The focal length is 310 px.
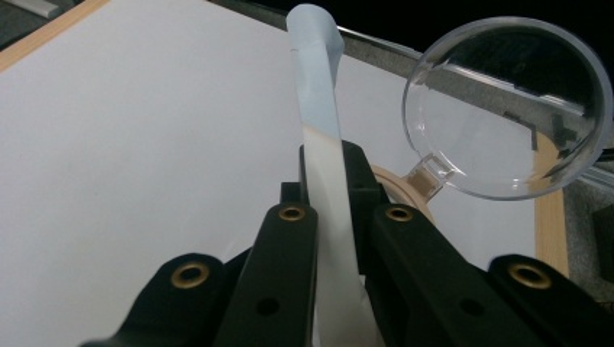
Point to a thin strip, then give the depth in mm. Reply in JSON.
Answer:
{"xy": [322, 123], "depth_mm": 99}

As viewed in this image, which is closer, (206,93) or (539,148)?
(539,148)

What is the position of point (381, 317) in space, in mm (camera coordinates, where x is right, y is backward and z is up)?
(19, -76, -35)

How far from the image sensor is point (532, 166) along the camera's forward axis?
0.454 ft

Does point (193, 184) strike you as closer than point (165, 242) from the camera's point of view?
No

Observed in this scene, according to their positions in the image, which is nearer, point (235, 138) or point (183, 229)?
point (183, 229)

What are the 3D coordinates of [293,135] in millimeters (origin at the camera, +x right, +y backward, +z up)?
(-11, -297, 36)

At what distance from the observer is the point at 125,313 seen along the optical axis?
0.661ft

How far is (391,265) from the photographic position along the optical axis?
0.067 m

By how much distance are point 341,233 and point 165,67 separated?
1.002ft

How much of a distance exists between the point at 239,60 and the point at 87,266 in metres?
0.240

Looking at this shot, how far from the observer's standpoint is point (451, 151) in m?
0.161

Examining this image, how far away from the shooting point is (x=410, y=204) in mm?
169

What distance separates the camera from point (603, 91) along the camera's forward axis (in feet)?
0.360

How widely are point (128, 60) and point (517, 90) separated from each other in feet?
1.104

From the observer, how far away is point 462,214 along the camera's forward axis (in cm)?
28.4

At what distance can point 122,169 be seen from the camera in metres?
0.253

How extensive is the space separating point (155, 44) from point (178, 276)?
0.345 metres
